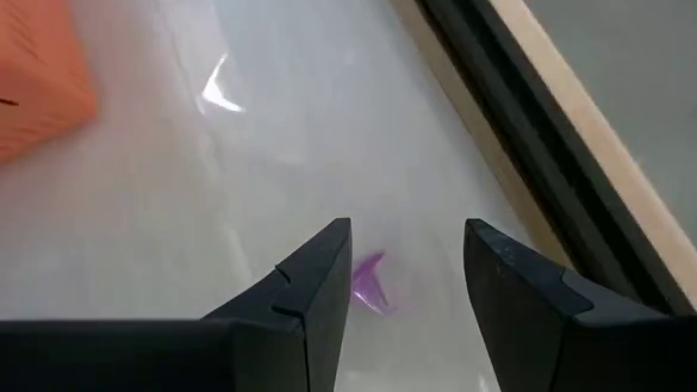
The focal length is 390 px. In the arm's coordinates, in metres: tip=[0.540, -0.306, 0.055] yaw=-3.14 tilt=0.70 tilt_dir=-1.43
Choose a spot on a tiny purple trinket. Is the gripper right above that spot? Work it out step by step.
Tiny purple trinket: pixel (368, 279)
Going straight down, the gripper lands at: (419, 258)
Gap right in the picture ≈ -0.019 m
Gap up in the picture ≈ -0.007 m
Picture right, in the arm's axes = (cos(yaw), sin(yaw)) = (cos(-3.14), sin(-3.14)) = (-1.000, -0.002)
Picture up, in the arm's axes = (-sin(yaw), cos(yaw)) = (0.002, -1.000)
Move = gap right * picture right + gap up * picture up = -0.019 * (-1.000, -0.002) + (-0.007) * (0.002, -1.000) = (0.019, 0.007) m
Target = tip + move = (0.540, -0.306) + (0.019, 0.007) = (0.559, -0.299) m
Length of the move = sqrt(0.019^2 + 0.007^2) = 0.02025 m
Lined up (within 0.02 m)? 0.02025 >= 0.02, so no
